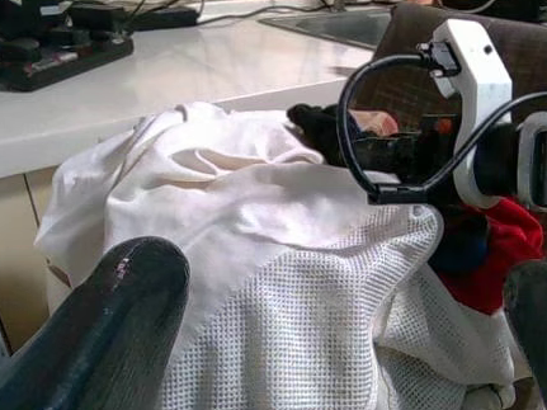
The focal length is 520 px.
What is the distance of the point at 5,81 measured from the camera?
61.6cm

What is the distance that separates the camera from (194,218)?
0.301 m

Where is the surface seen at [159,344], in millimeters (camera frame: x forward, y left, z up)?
(87, 19, -24)

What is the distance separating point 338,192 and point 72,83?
1.509 ft

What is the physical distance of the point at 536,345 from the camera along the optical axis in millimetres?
88

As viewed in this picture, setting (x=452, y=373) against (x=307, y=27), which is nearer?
(x=452, y=373)

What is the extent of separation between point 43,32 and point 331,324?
2.075 feet

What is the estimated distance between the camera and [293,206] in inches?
12.79

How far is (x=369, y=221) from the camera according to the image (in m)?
0.312

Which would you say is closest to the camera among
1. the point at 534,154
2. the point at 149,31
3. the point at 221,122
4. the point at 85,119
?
the point at 534,154

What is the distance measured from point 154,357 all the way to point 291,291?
0.595 ft

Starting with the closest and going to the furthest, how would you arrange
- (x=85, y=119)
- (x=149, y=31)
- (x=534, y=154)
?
(x=534, y=154) → (x=85, y=119) → (x=149, y=31)

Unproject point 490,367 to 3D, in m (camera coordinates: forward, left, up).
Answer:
(0.299, -0.131, -0.098)

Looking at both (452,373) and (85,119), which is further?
(85,119)

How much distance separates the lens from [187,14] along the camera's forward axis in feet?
3.207

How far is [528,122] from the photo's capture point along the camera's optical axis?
0.285 m

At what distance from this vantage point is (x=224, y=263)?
26.8 centimetres

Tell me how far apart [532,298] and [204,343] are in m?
0.182

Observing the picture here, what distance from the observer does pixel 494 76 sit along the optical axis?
29.9 cm

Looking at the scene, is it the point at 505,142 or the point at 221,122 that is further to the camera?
the point at 221,122

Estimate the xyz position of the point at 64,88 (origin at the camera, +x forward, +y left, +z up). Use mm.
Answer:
(637, 252, 140)

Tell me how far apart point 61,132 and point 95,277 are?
490 millimetres

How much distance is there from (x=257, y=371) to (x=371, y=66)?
7.19 inches
